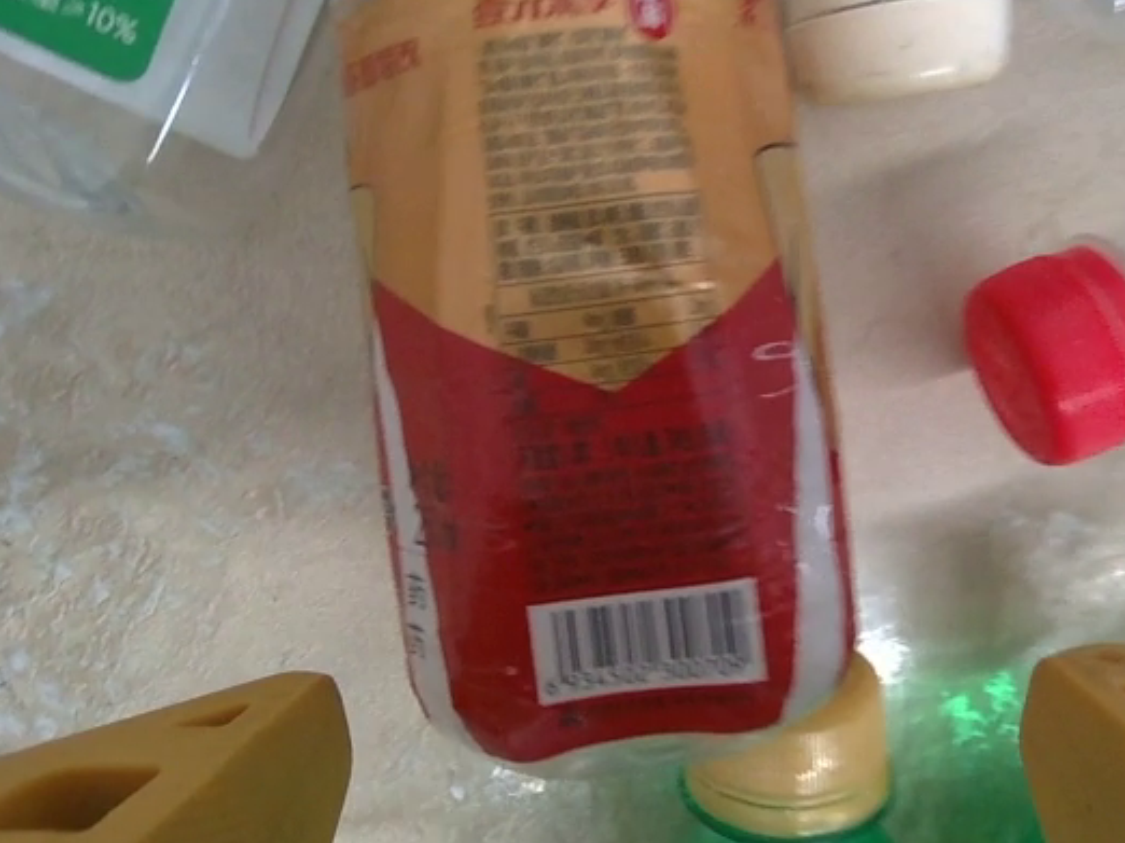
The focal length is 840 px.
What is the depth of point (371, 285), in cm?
10.0
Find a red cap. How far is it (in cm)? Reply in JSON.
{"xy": [1067, 352], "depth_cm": 11.9}
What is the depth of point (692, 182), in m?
0.089
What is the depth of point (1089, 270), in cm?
12.1
